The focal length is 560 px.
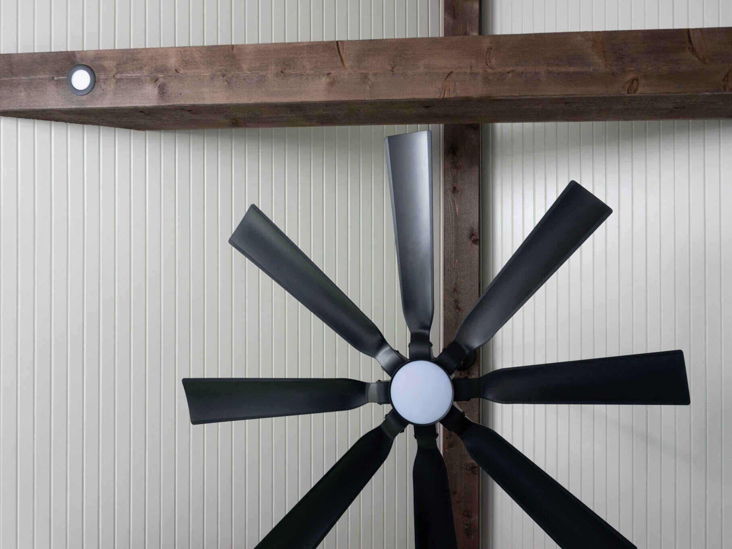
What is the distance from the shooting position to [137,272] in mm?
2200

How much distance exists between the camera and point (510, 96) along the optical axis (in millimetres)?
1736

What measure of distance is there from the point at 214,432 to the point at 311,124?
129 cm

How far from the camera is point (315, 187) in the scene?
8.29 feet

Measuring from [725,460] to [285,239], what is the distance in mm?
1836

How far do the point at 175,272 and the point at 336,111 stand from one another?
36.6 inches

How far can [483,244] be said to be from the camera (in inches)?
105

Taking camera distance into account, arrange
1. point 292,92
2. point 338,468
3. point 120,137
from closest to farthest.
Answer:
point 338,468 → point 292,92 → point 120,137

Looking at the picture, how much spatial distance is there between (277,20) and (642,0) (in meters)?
1.50

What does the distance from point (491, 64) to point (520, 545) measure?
2.05m

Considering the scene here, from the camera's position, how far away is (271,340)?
2.42 meters

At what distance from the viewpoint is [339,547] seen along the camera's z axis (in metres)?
2.53

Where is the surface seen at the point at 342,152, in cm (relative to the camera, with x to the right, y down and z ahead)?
(-11, -56, 257)

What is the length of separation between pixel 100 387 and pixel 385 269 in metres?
1.30

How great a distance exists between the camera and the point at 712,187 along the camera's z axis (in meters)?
2.14

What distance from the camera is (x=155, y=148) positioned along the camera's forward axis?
223 centimetres

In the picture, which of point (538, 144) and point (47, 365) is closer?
point (47, 365)

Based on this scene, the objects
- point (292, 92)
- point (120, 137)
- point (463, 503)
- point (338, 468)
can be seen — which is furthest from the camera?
point (463, 503)

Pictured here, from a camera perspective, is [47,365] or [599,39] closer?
[599,39]

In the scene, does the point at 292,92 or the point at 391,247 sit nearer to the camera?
the point at 292,92

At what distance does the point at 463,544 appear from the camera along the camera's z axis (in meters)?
2.61

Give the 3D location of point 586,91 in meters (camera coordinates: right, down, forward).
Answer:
(0.67, -0.56, 1.71)

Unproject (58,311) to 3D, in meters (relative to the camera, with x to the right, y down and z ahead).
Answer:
(-1.14, 0.14, 2.08)
